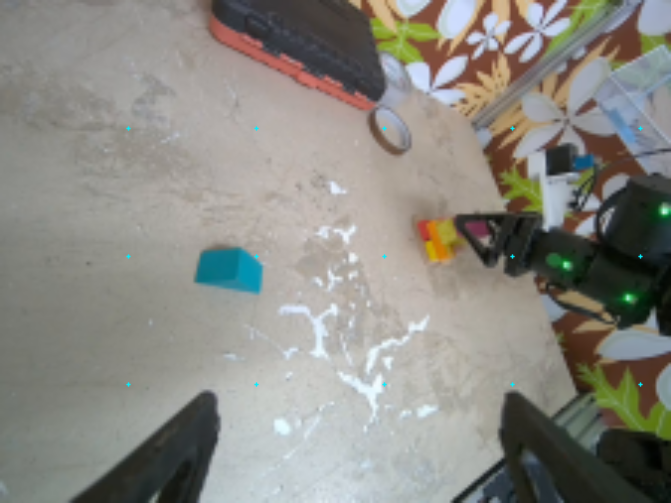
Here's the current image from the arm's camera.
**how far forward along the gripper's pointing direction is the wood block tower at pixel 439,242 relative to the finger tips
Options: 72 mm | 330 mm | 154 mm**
330 mm

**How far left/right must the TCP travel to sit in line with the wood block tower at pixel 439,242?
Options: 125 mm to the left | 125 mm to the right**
125 mm to the right

